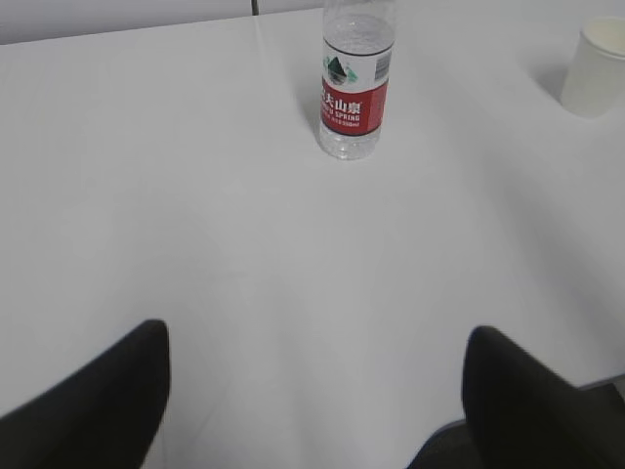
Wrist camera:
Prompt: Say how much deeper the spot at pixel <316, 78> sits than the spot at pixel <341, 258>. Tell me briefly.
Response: Depth difference is 17 centimetres.

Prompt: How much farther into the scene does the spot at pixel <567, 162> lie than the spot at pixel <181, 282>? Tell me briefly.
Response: The spot at pixel <567, 162> is 9 centimetres farther back.

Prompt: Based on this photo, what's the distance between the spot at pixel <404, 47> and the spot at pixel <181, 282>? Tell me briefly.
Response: My estimate is 41 centimetres.

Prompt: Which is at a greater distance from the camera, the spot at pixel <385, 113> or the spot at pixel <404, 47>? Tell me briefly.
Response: The spot at pixel <404, 47> is further away.

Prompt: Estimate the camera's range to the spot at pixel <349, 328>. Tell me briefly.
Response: Depth: 36 centimetres.

